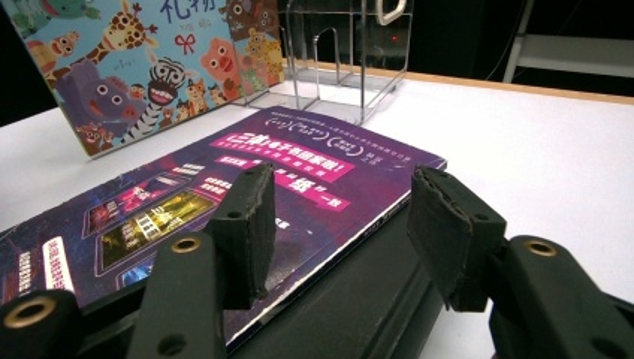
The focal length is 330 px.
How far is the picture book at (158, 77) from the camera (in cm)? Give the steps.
True size ≈ 26.4 cm
Opposite edges: (44, 77), (281, 77)
Apparent size = 281 - 44 = 237 px
Distance from the camera = focal length · true size / apparent size = 330 · 26.4 / 237 = 36.8 cm
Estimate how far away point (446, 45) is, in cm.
157.4
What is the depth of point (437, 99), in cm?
38.5
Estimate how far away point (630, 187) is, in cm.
23.9
